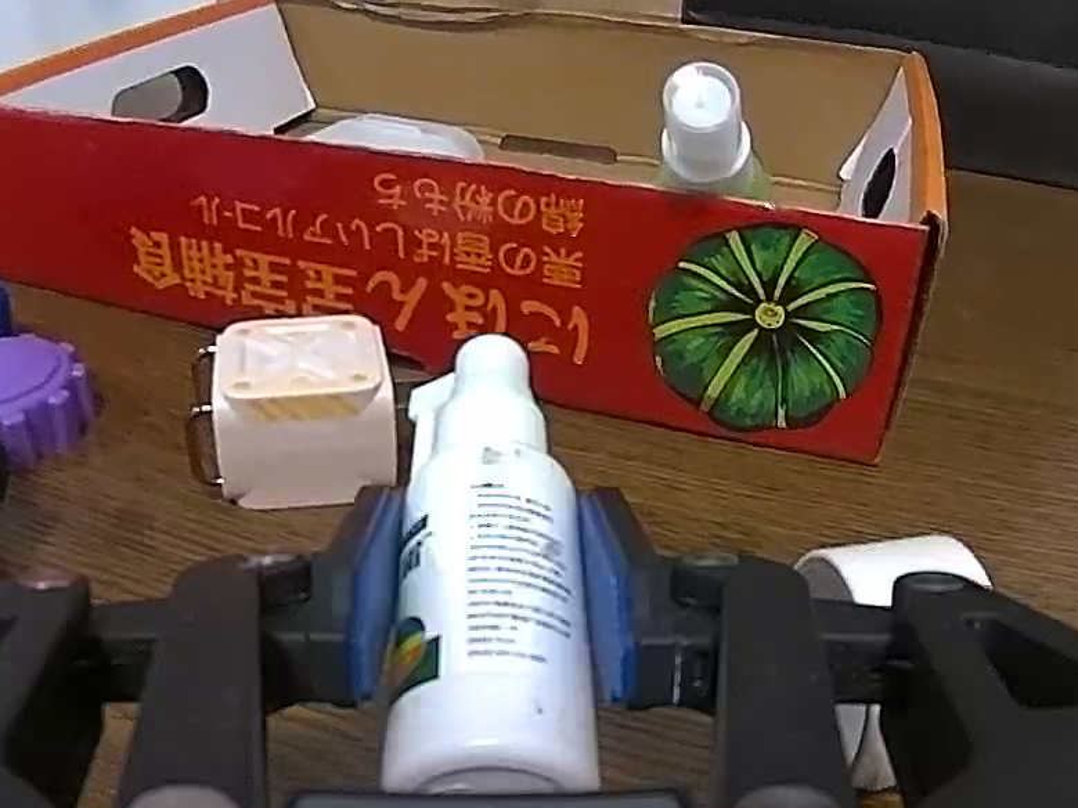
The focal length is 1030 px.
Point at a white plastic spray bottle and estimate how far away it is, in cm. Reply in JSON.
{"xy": [490, 677], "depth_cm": 10.1}
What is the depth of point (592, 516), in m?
0.129
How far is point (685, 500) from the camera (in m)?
0.253
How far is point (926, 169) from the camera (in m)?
0.275
